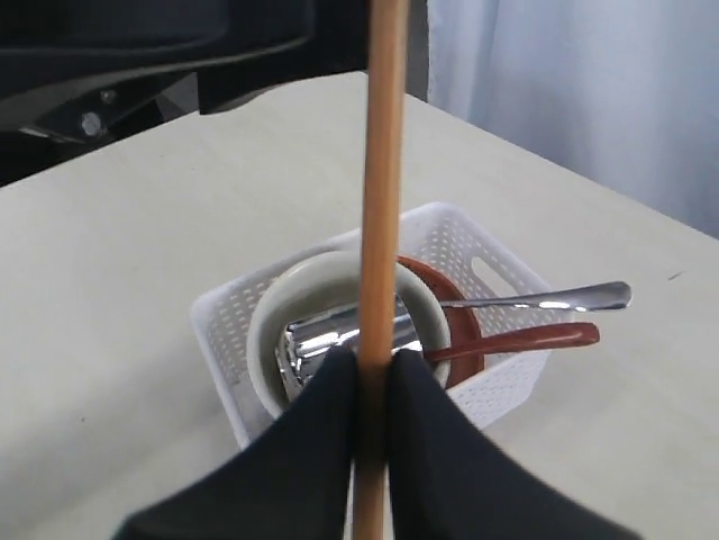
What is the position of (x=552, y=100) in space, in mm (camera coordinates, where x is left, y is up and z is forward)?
(-294, 222, 846)

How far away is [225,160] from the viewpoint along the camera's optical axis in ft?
2.105

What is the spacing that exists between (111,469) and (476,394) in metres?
0.249

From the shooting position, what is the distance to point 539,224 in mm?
543

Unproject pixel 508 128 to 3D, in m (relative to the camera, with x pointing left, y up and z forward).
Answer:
(-0.255, 0.201, 0.947)

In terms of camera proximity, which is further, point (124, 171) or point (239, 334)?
point (124, 171)

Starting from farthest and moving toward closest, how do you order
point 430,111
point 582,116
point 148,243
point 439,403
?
point 582,116 > point 430,111 > point 148,243 > point 439,403

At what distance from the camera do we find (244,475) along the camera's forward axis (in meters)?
0.067

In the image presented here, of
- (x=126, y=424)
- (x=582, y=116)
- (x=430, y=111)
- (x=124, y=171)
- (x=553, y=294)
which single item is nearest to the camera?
(x=553, y=294)

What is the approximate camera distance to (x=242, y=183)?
608 millimetres

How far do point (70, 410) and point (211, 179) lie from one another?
286 mm

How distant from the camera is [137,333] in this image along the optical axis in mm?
460

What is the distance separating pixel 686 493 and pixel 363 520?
1.254ft

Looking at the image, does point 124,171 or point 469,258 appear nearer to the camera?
point 469,258

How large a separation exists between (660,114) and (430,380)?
758mm

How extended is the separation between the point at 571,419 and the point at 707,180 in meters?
0.506

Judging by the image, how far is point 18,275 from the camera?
20.40 inches

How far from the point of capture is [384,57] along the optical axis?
0.321 feet

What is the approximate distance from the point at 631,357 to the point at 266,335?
0.918 feet

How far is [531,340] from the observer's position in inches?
12.56

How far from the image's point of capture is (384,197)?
0.337ft

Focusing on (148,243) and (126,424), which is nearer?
(126,424)

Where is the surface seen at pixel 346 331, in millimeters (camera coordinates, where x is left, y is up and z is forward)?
(7, -50, 331)
